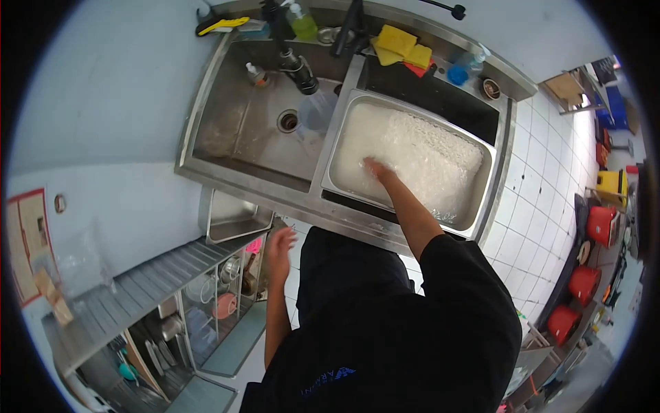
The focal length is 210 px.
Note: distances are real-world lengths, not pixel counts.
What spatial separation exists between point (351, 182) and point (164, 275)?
2.727ft

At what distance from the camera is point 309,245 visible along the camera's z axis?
0.87m

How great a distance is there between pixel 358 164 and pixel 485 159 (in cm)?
45.5

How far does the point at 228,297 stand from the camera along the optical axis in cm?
121.3

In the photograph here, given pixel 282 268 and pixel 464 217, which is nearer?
pixel 282 268

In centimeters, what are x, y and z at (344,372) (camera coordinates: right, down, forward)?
(1.8, 20.0, 20.4)

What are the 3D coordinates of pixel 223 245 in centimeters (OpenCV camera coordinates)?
(-59.7, 19.6, 106.9)

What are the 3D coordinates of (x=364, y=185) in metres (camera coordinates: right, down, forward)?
(0.111, -0.081, 0.670)

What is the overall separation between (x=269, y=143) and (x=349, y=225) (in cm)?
74.3

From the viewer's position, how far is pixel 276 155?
3.610 ft

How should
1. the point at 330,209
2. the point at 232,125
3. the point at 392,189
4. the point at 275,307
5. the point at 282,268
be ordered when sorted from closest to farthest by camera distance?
the point at 275,307 < the point at 282,268 < the point at 392,189 < the point at 330,209 < the point at 232,125

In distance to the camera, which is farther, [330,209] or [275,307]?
[330,209]

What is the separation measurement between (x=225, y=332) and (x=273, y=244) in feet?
3.58

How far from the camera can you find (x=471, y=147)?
571mm

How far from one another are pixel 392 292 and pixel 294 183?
0.59 m

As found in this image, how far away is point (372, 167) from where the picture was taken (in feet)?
2.18

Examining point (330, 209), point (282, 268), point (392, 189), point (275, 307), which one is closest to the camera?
point (275, 307)

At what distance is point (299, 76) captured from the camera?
1.246 ft

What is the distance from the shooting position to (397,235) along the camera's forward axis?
63.0 centimetres

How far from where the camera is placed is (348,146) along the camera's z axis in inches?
26.39

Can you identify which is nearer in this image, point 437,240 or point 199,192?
point 437,240

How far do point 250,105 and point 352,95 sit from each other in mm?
620

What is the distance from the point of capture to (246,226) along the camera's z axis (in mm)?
1279
